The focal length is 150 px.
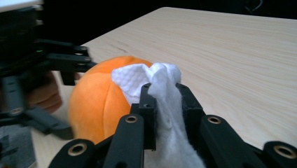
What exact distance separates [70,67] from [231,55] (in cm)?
30.2

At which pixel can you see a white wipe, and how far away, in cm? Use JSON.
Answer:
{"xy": [158, 88], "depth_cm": 8.5}

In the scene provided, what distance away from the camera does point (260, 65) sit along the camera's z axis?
0.913 feet

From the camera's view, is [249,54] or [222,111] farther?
[249,54]

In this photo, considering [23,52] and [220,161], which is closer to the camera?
[220,161]

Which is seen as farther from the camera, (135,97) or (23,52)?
(23,52)

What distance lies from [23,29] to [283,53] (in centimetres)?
41.0

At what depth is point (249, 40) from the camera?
346 millimetres

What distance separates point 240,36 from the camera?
366mm

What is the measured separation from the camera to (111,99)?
10.8 cm

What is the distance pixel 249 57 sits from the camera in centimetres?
30.0

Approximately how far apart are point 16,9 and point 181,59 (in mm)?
282

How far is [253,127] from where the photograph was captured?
19.4 cm

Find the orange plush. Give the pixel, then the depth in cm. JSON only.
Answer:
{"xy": [98, 101], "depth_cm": 10.9}

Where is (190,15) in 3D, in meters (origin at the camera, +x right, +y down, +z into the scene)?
(0.148, -0.241, 0.536)

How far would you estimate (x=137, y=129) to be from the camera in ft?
0.204

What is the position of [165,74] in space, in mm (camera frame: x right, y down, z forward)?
(10, -5, 90)

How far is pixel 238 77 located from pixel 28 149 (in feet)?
4.551

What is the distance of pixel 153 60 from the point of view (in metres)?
0.361
